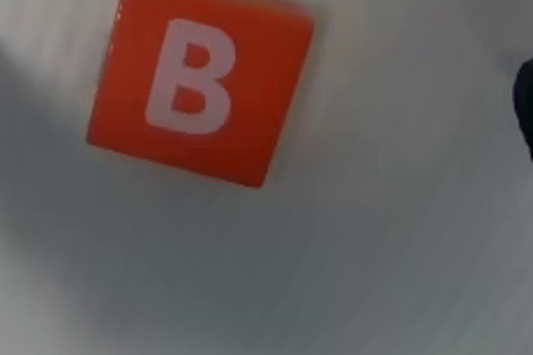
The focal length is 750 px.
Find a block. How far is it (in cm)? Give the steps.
Pixel: (211, 42)
Edges: (110, 49), (289, 100)
Apparent size = sqrt((289 - 110)^2 + (100 - 49)^2) = 186 px
Physical size: about 2.9 cm
Depth = focal length * physical size / apparent size = 750 * 2.9 / 186 = 11.7 cm
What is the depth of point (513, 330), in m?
0.143
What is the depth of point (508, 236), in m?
0.137
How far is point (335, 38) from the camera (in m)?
0.127
